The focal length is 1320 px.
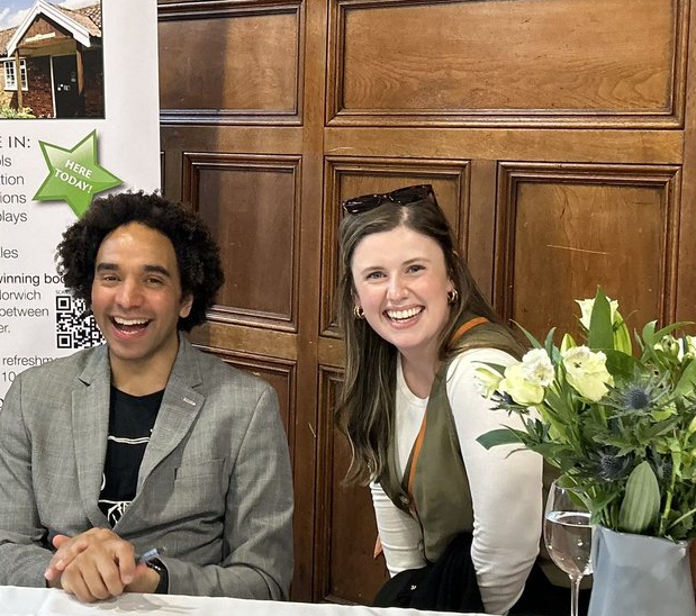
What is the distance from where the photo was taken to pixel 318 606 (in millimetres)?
1710

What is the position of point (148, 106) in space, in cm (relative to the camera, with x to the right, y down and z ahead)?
(-53, -54, 356)

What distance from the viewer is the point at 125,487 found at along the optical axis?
7.14 feet

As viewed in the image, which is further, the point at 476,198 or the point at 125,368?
the point at 476,198

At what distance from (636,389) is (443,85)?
221 centimetres

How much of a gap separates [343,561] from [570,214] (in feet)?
3.84

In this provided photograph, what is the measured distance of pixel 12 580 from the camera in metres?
1.98

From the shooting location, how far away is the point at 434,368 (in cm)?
236

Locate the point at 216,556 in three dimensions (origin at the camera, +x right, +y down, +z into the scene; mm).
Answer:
(-221, 421, 2208)

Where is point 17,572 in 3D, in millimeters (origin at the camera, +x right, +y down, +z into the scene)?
(-510, 408, 1990)

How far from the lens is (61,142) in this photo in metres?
3.56

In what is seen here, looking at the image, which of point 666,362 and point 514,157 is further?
point 514,157

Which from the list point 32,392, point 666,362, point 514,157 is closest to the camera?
point 666,362

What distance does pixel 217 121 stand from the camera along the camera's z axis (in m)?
3.90

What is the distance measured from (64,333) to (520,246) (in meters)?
1.24

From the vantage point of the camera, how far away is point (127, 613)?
1.66m

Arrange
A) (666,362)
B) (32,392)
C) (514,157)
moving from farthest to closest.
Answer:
(514,157) > (32,392) > (666,362)

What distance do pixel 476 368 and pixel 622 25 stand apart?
1.89 metres

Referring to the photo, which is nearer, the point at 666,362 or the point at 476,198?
the point at 666,362

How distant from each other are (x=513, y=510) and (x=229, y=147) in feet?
6.52

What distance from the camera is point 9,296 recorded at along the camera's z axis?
3.59m

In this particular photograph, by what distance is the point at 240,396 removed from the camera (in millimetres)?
2207

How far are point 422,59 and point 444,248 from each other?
1222 mm
